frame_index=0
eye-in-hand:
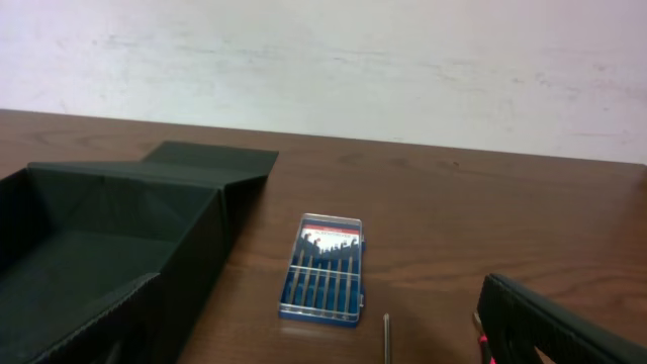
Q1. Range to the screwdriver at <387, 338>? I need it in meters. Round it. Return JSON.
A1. {"answer_m": 0.27}

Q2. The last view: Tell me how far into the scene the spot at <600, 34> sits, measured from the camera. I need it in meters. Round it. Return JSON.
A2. {"answer_m": 0.47}

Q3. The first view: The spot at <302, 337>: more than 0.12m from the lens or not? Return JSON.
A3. {"answer": true}

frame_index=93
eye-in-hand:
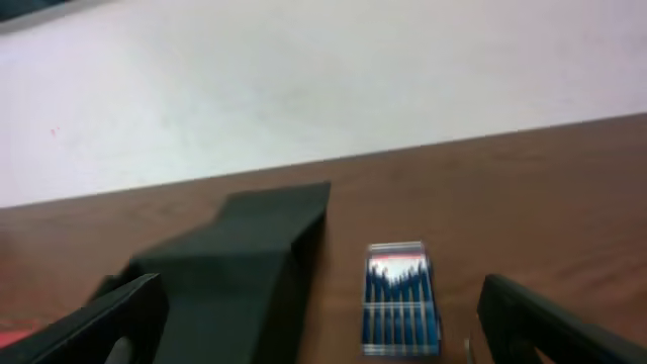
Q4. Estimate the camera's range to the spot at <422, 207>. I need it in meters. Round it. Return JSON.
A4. {"answer_m": 0.46}

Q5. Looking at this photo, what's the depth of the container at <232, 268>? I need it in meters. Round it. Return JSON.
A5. {"answer_m": 0.36}

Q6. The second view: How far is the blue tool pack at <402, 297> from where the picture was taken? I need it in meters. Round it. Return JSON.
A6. {"answer_m": 0.34}

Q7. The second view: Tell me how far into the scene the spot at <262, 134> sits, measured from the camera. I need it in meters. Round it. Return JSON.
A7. {"answer_m": 0.63}

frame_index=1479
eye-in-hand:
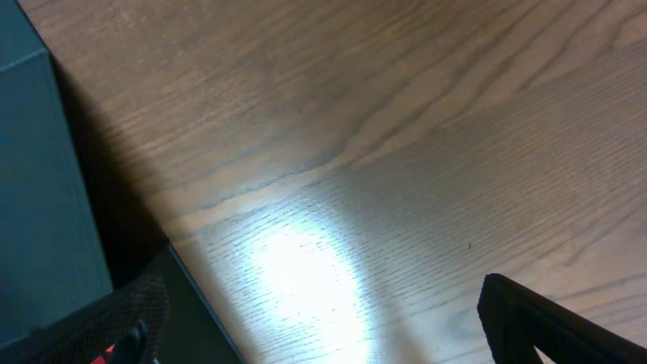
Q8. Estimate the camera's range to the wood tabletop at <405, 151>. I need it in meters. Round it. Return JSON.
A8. {"answer_m": 0.27}

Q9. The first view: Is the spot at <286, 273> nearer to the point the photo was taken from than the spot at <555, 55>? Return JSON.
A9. {"answer": true}

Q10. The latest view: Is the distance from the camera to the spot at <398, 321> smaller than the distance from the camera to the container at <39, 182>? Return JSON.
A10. {"answer": false}

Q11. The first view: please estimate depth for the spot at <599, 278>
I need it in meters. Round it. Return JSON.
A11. {"answer_m": 0.34}

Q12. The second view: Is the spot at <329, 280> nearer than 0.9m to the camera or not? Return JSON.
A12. {"answer": true}

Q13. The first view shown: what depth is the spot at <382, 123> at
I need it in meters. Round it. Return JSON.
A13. {"answer_m": 0.58}

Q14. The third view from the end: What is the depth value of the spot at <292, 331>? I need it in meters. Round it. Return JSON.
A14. {"answer_m": 0.27}

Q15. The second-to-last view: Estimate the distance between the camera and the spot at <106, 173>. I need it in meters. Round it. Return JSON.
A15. {"answer_m": 0.74}

